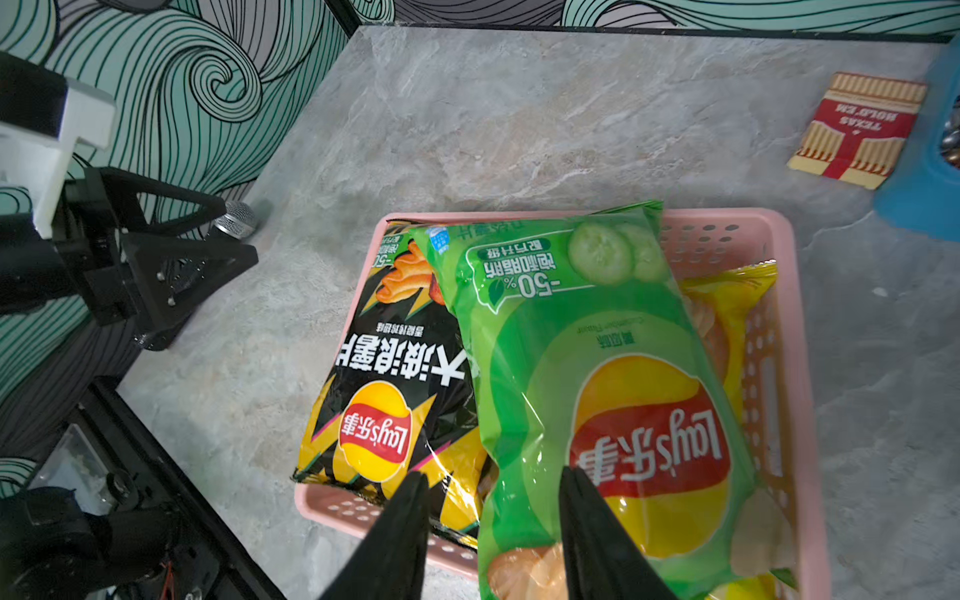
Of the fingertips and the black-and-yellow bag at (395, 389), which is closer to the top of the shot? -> The black-and-yellow bag at (395, 389)
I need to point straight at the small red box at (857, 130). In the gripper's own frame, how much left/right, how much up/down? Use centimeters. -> Right: 32.1 centimeters, then up: 7.8 centimeters
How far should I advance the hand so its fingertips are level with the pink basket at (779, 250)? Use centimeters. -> 15.3 centimeters
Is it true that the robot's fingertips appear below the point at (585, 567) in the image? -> Nope
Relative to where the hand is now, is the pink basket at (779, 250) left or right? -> Right
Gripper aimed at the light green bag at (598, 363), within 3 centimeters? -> Nope
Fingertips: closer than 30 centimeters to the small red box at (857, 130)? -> Nope
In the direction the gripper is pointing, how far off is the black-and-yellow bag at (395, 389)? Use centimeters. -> 10.8 centimeters
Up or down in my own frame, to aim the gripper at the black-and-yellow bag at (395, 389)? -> Down
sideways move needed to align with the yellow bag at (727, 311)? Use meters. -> Right: 0.156 meters
